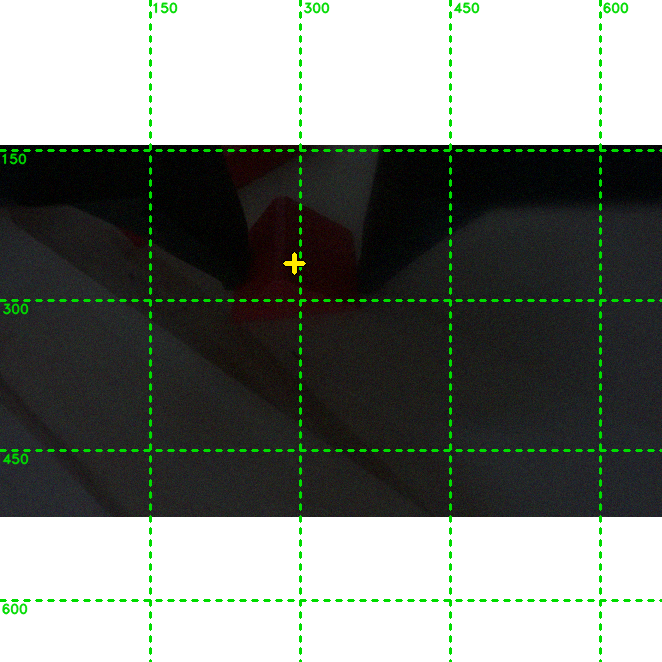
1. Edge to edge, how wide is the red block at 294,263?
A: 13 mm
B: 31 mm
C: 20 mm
B: 31 mm
